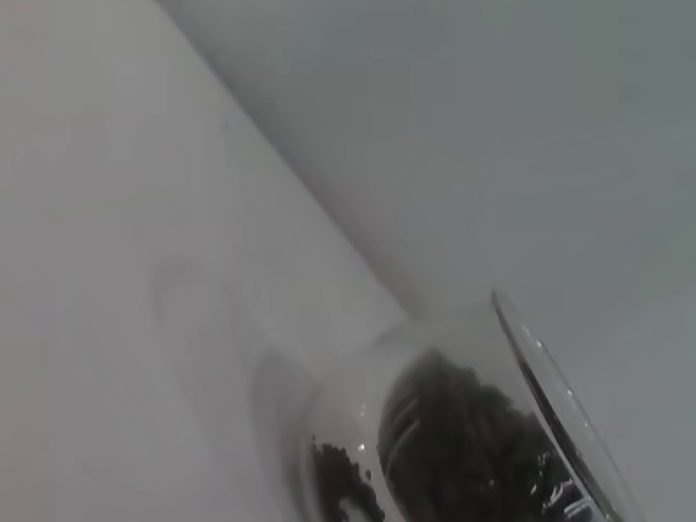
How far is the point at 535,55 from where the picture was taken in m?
0.521

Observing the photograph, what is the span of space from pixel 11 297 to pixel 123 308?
0.164 feet

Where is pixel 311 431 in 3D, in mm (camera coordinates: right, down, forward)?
(-11, 54, 336)

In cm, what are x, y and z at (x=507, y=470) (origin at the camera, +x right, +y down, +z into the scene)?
(4.1, 5.4, 28.0)

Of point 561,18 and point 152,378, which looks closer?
point 152,378

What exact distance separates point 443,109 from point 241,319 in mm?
224

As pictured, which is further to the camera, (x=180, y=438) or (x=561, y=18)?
(x=561, y=18)

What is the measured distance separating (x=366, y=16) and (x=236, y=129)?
0.270ft

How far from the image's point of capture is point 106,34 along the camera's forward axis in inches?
14.84

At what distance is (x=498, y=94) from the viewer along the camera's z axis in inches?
20.92

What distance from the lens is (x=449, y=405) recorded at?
0.955 feet

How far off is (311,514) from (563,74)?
29.8 centimetres

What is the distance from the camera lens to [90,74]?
0.340 m

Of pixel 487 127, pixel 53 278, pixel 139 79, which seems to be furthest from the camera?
pixel 487 127

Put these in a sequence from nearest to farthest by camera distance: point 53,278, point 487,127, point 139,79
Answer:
point 53,278
point 139,79
point 487,127

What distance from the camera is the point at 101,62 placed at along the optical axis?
0.357 metres

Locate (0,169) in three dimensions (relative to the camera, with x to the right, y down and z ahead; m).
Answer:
(-0.082, -0.022, 0.250)

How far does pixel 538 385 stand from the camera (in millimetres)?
276

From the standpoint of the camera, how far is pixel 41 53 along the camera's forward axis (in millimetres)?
313

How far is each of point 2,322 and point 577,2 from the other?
365mm

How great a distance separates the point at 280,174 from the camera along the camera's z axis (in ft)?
1.643

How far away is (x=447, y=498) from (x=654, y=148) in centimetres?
32.5

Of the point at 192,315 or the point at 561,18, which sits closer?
the point at 192,315
